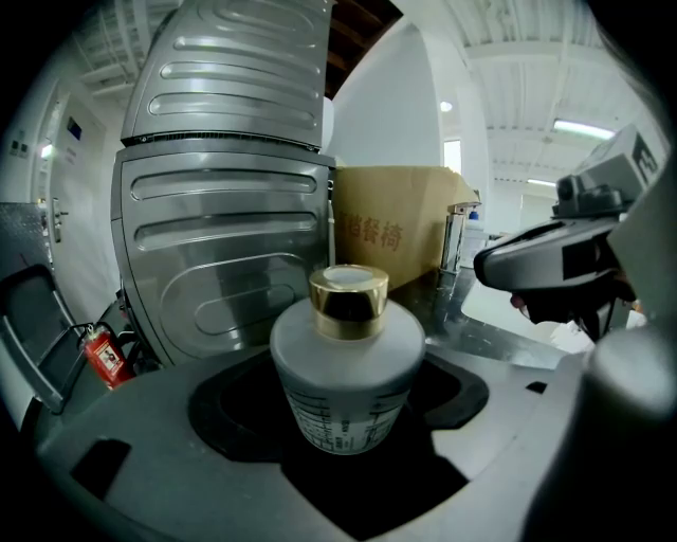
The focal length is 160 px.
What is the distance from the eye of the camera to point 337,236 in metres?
0.723

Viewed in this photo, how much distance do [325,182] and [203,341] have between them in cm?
50.9

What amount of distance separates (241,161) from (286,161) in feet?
0.332

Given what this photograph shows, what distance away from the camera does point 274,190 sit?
0.324 m

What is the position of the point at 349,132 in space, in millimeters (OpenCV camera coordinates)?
(73, -1238, 1185)

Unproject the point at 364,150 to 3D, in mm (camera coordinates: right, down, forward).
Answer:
(188, -979, 1132)

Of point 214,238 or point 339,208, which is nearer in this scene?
point 214,238

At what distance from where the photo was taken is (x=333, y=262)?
50.0 centimetres

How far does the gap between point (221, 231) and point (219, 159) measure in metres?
0.146

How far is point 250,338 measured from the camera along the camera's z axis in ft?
1.209

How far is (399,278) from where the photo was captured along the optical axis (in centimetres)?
52.0

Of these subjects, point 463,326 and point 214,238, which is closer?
point 463,326

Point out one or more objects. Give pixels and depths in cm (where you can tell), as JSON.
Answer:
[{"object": "ribbed metal panel", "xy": [222, 211], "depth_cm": 26.6}, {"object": "cardboard box", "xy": [397, 233], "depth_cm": 49.2}, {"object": "frosted white bottle", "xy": [347, 366]}]

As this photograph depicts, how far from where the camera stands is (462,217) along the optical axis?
0.320m

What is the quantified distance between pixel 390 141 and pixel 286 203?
109.9 centimetres

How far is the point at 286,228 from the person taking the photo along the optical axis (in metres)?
0.368

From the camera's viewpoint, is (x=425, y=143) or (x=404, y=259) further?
(x=425, y=143)

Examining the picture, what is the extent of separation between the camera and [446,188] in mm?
370
